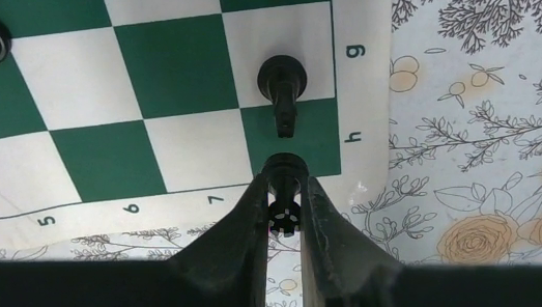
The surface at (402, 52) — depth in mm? 160
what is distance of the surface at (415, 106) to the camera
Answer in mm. 173
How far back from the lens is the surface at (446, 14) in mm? 152
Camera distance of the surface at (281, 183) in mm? 149
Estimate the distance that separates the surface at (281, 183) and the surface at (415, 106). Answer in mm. 65
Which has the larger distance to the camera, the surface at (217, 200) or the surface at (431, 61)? surface at (217, 200)
